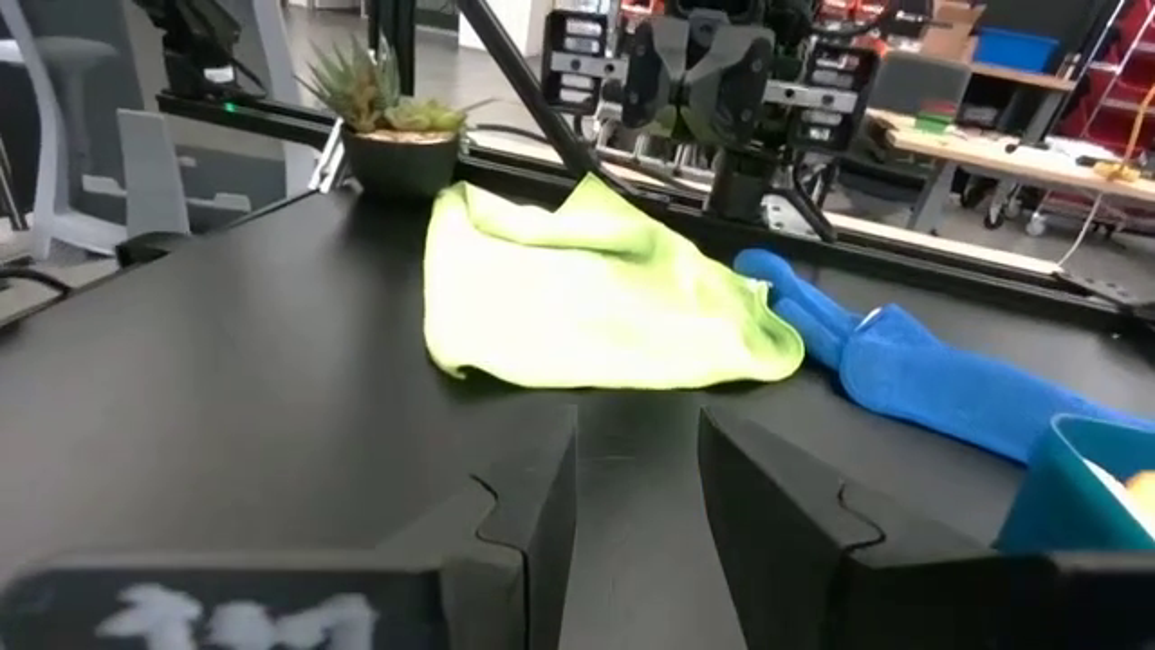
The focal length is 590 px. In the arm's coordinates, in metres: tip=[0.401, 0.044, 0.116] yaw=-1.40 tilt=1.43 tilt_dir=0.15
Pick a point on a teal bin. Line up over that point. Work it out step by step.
Teal bin: at (1069, 515)
Where the gripper would land: below the image
Offset right in the image ≈ 0.191 m
Offset up in the image ≈ 0.077 m
Image right, in the arm's axes = (cos(yaw), sin(yaw)) = (cos(-1.40), sin(-1.40)) = (0.170, -0.985)
Image up, in the arm's axes = (-sin(yaw), cos(yaw)) = (0.985, 0.170)
Move = offset right × image right + offset up × image up = 0.191 × (0.170, -0.985) + 0.077 × (0.985, 0.170) = (0.108, -0.175) m
Goal = tip + move = (0.401, 0.044) + (0.108, -0.175) = (0.509, -0.131) m
Length of the move = √(0.108² + (-0.175)²) = 0.206 m
Lined up before moving (within 0.02 m)? 0.206 ≥ 0.02, so no
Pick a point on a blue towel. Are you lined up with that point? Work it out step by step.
Blue towel: at (941, 387)
Where the gripper would land: below the image
Offset right in the image ≈ 0.216 m
Offset up in the image ≈ 0.197 m
Image right, in the arm's axes = (cos(yaw), sin(yaw)) = (cos(-1.40), sin(-1.40)) = (0.170, -0.985)
Image up, in the arm's axes = (-sin(yaw), cos(yaw)) = (0.985, 0.170)
Move = offset right × image right + offset up × image up = 0.216 × (0.170, -0.985) + 0.197 × (0.985, 0.170) = (0.231, -0.179) m
Goal = tip + move = (0.401, 0.044) + (0.231, -0.179) = (0.632, -0.135) m
Length of the move = √(0.231² + (-0.179)²) = 0.292 m
Lined up (within 0.02 m)? 0.292 ≥ 0.02, so no
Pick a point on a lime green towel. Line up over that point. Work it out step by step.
Lime green towel: at (580, 300)
Where the gripper would land: below the image
Offset right in the image ≈ 0.004 m
Offset up in the image ≈ 0.271 m
Image right, in the arm's axes = (cos(yaw), sin(yaw)) = (cos(-1.40), sin(-1.40)) = (0.170, -0.985)
Image up, in the arm's axes = (-sin(yaw), cos(yaw)) = (0.985, 0.170)
Move = offset right × image right + offset up × image up = 0.004 × (0.170, -0.985) + 0.271 × (0.985, 0.170) = (0.268, 0.042) m
Goal = tip + move = (0.401, 0.044) + (0.268, 0.042) = (0.669, 0.086) m
Length of the move = √(0.268² + 0.042²) = 0.271 m
Lined up before moving (within 0.02 m)? 0.271 ≥ 0.02, so no
